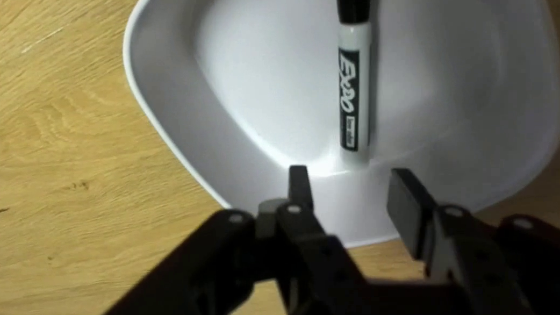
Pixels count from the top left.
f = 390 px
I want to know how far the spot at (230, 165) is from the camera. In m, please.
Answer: 0.244 meters.
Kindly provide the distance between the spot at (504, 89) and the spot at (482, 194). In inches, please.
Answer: 2.3 inches.
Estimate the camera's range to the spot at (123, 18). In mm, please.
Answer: 237 millimeters.
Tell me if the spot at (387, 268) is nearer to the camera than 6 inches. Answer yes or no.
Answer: No.
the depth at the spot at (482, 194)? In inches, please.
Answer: 8.3 inches.
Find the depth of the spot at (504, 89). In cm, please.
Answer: 21.6 centimeters.
